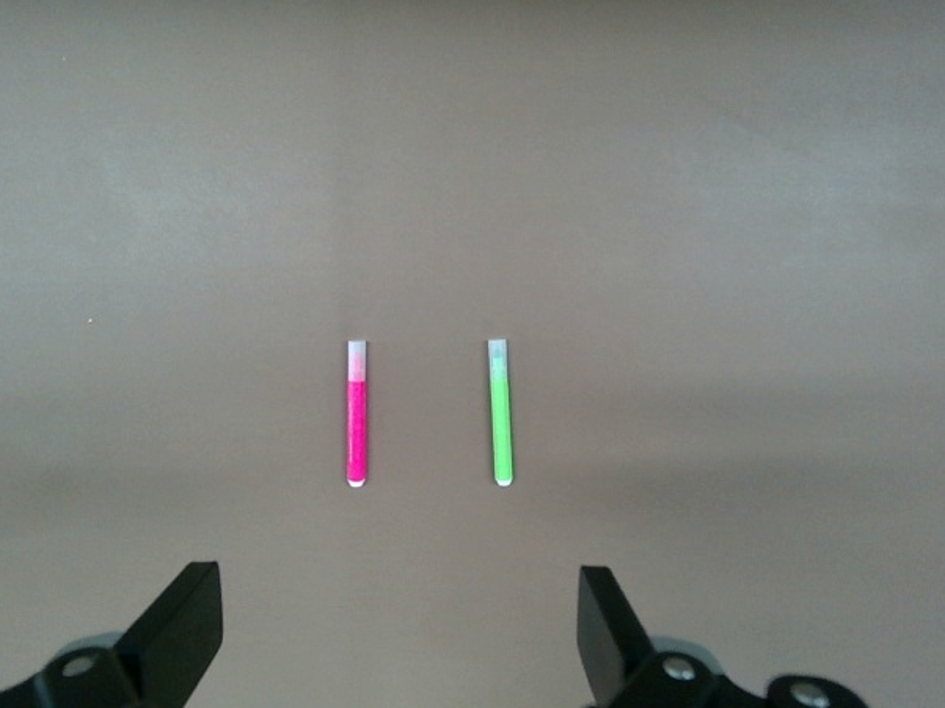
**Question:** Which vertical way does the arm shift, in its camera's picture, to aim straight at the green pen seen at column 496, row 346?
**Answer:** To point straight at the green pen seen at column 496, row 346, the robot's hand shifts in its camera picture up.

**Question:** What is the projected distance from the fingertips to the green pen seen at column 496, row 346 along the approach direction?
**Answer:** Along where the gripper points, the separation between its tips and the green pen seen at column 496, row 346 is 14.9 inches.

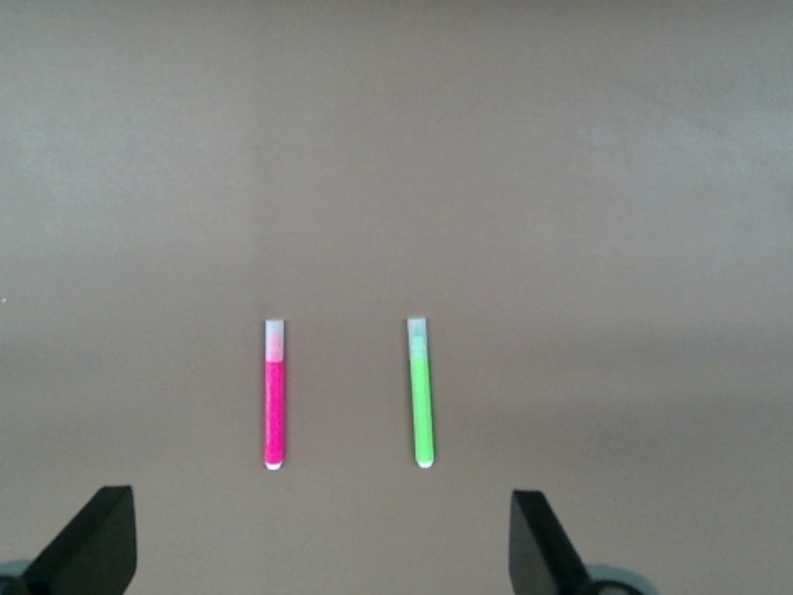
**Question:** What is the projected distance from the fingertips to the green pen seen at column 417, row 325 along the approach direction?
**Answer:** Along where the gripper points, the separation between its tips and the green pen seen at column 417, row 325 is 15.4 inches.

